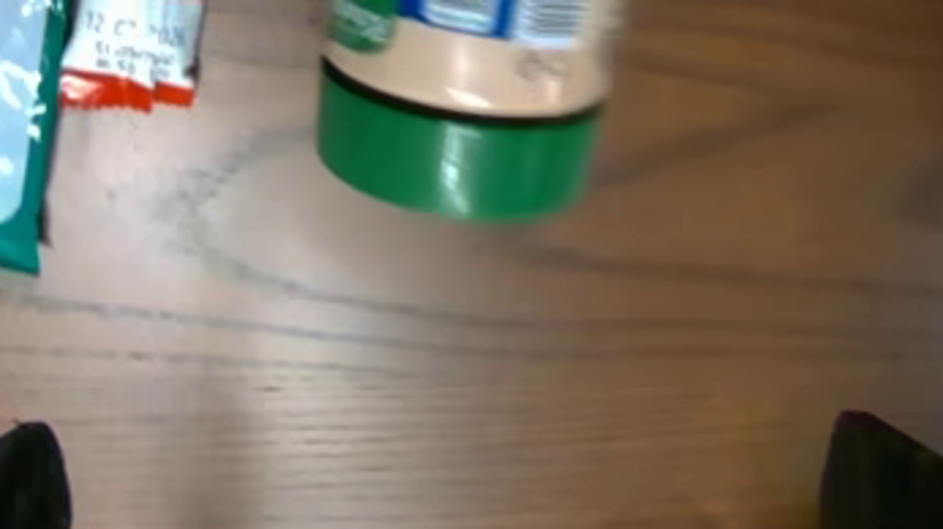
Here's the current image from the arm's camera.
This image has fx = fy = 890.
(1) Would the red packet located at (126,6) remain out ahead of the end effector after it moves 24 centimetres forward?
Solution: No
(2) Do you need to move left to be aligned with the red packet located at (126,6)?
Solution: Yes
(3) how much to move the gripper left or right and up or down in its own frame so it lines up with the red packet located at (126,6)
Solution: 7.4 centimetres to the left, 2.0 centimetres up
